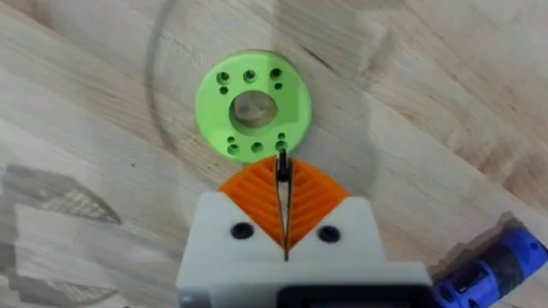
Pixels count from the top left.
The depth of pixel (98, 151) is twenty-seven centimetres.
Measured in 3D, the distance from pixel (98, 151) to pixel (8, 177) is nine centimetres.
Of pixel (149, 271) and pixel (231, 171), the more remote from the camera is pixel (149, 271).
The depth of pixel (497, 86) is twenty-six centimetres.
